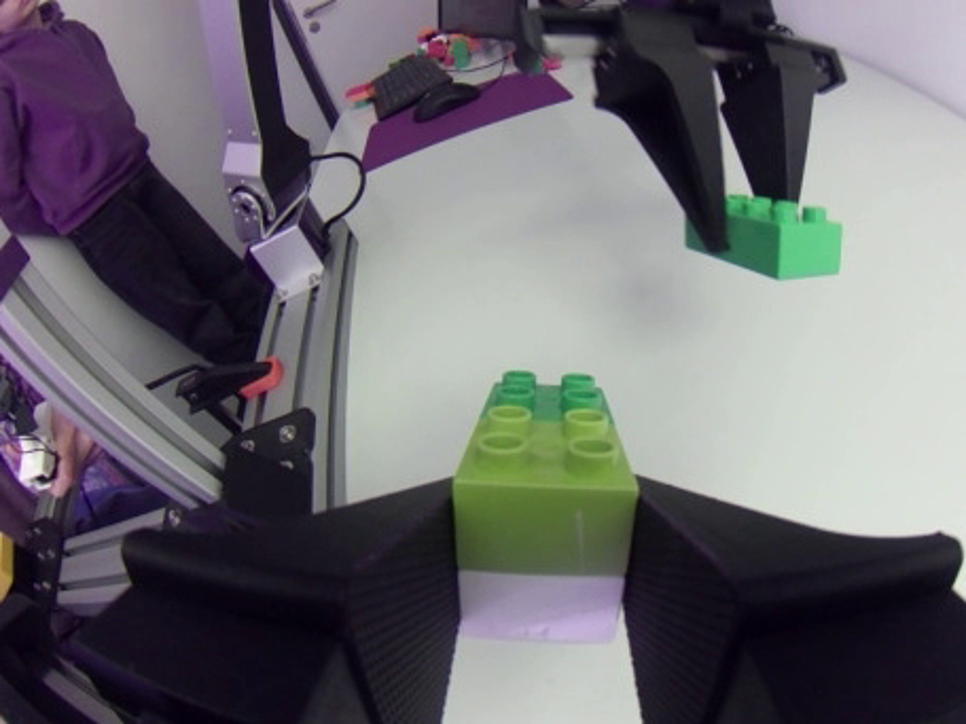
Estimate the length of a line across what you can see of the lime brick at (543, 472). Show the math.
Actual span: about 3.1 cm
Opposite edges: (459, 469), (632, 476)
Span in the image = sqrt((632 - 459)^2 + (476 - 469)^2) = 173 px
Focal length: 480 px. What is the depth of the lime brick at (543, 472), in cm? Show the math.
Distance from the camera = focal length * actual span / span in the image = 480 * 3.1 / 173 = 8.6 cm
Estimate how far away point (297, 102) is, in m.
2.08
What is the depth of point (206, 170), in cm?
143.9
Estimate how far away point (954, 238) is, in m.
0.32
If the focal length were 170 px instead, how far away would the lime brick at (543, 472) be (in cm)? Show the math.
Distance from the camera = focal length * actual span / span in the image = 170 * 3.1 / 173 = 3.0 cm
